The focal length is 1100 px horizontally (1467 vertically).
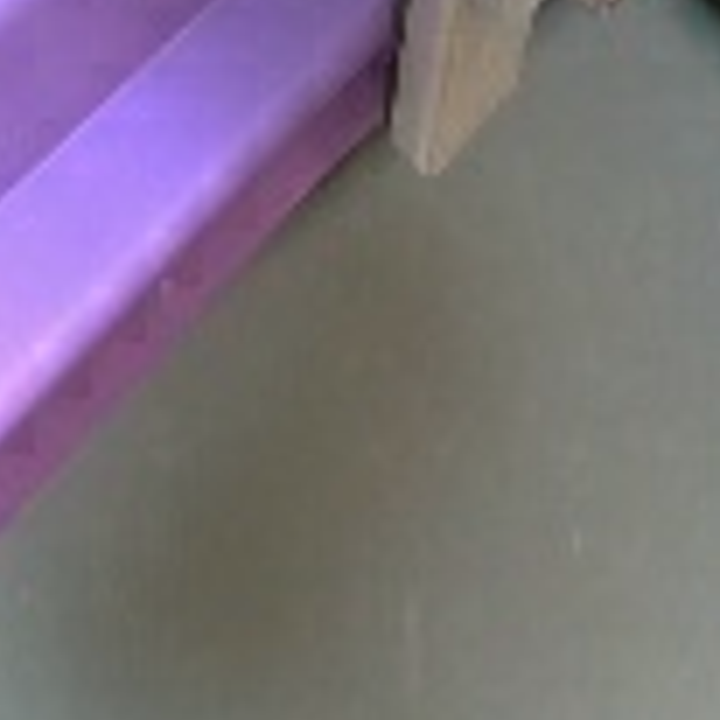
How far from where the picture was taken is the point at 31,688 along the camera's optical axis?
25.3 centimetres

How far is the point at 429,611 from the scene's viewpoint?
0.270 meters

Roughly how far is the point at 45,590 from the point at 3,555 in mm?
13

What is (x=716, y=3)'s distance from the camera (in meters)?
0.351

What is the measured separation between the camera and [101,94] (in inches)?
4.95

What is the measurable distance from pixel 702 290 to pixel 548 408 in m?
0.054

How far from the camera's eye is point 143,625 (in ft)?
0.856

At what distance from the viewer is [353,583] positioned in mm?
270

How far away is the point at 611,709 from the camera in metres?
0.265

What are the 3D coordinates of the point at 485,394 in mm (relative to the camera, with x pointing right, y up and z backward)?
(32, -6, -293)

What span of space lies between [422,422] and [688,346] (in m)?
0.074

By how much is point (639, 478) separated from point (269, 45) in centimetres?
18.3

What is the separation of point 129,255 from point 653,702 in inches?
7.32

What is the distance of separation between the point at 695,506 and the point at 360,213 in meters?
0.104

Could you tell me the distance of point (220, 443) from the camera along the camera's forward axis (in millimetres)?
280

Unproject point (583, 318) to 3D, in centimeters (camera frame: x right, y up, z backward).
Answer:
(6.0, 0.9, -30.5)

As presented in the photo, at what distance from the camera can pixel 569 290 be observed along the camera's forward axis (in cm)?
30.8

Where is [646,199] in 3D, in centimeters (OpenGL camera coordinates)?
(8.1, 3.5, -32.2)
